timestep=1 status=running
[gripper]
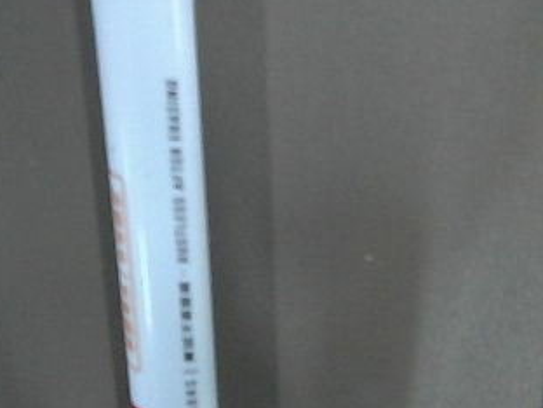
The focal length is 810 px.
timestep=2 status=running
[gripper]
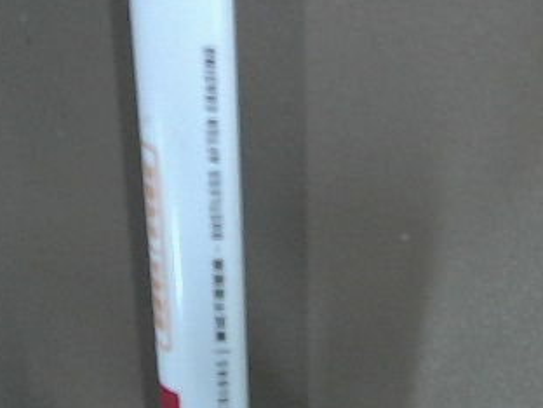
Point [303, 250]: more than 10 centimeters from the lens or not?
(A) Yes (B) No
A

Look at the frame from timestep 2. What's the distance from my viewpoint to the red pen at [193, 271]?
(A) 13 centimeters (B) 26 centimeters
A

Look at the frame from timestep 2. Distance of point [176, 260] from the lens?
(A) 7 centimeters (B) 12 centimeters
B

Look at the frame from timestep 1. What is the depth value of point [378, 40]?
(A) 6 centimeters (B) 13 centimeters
B

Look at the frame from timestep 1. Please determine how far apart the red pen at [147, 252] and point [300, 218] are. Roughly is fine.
3 centimeters

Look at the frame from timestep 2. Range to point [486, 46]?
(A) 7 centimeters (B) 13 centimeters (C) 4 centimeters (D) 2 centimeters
B

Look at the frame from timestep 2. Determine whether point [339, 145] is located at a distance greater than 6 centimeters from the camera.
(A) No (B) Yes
B

